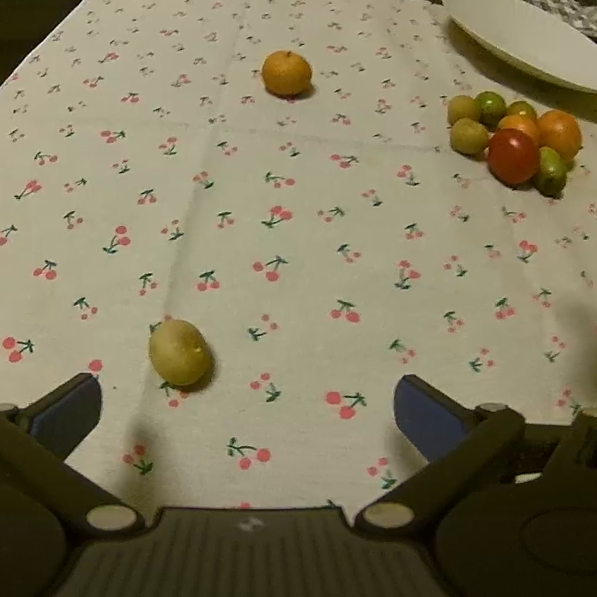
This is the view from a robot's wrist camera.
Tell me the distance from the viewpoint to the lone small orange at pixel (287, 75). Report lengths in cm. Answer in a sentence. Answer: Looking through the camera, the lone small orange at pixel (287, 75) is about 31.5 cm away.
Quick one: is the pale yellow-green fruit at pixel (179, 353) under 1 cm wide? Reply YES or NO. Answer: NO.
checking depth order, the cherry-print tablecloth at pixel (257, 224) or the empty white plate at pixel (531, 39) nearer the camera? Answer in a sentence. Answer: Of the cherry-print tablecloth at pixel (257, 224) and the empty white plate at pixel (531, 39), the camera is closer to the cherry-print tablecloth.
